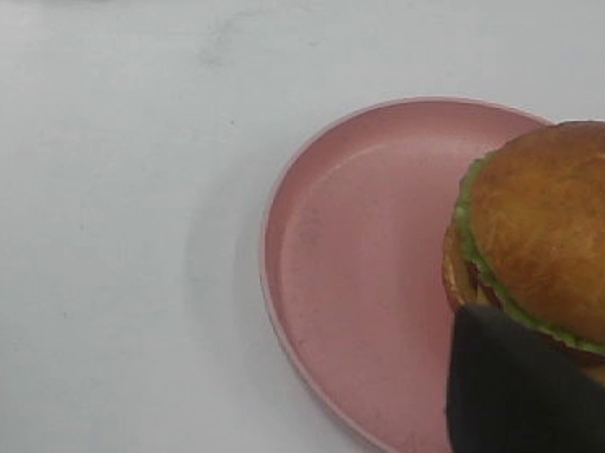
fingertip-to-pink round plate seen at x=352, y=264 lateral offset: 7cm right.
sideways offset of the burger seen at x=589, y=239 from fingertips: 14cm right.
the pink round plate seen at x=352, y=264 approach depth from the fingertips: 25cm.
